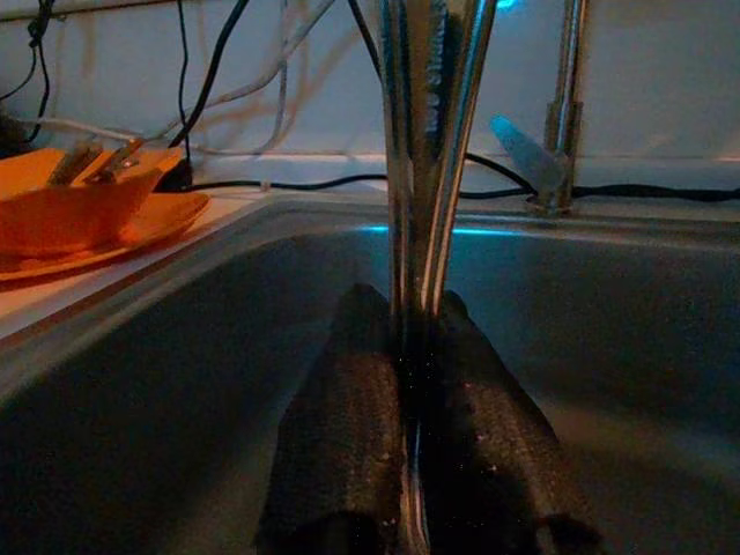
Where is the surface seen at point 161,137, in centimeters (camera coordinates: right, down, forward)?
(-23.8, -15.3, 52.2)

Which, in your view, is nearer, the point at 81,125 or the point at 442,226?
the point at 442,226

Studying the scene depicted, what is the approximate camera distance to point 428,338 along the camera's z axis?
76mm

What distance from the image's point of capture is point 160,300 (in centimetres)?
29.0

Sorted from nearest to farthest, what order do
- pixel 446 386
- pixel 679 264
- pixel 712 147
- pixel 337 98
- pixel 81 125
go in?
pixel 446 386, pixel 679 264, pixel 712 147, pixel 337 98, pixel 81 125

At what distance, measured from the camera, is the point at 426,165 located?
0.07 meters

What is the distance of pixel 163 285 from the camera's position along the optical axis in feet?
0.97

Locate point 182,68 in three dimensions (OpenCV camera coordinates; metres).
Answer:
(-0.204, -0.219, 0.496)

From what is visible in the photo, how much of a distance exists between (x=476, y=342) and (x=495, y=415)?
0.049 ft

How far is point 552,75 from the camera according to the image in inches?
14.58

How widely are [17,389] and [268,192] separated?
318 millimetres

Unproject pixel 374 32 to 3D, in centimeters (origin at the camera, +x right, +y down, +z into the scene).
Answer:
(0.3, -21.4, 41.2)

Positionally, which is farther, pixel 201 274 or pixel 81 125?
pixel 81 125

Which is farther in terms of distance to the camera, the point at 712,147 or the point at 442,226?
the point at 712,147

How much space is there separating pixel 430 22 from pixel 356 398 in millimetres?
53

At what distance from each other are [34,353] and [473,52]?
0.24 m

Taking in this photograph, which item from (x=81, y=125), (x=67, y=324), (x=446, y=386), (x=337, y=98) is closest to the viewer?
(x=446, y=386)

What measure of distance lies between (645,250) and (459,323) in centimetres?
30.2

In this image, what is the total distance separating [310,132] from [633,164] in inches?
11.99

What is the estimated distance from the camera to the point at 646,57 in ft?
1.16

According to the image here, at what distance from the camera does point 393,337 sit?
0.08 meters

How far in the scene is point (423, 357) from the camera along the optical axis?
76 millimetres

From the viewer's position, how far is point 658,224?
12.90 inches
